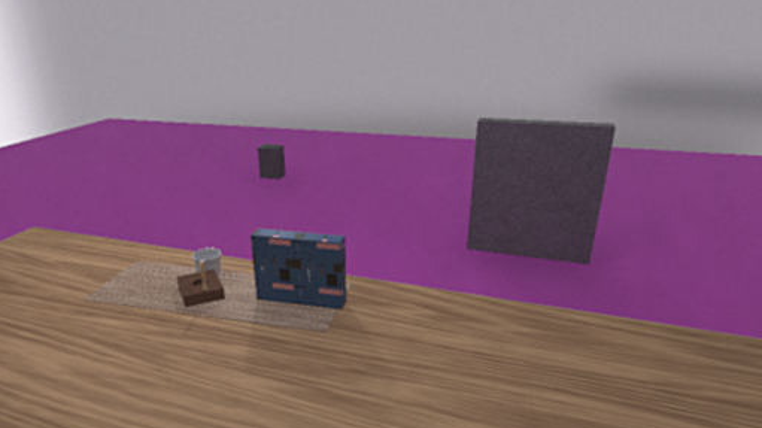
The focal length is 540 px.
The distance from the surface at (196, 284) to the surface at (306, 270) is 0.270 meters.
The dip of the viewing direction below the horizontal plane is 21 deg.
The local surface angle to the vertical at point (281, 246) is 0 deg.
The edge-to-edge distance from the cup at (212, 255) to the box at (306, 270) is 0.137 meters.
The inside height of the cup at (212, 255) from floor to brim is 0.049 meters.
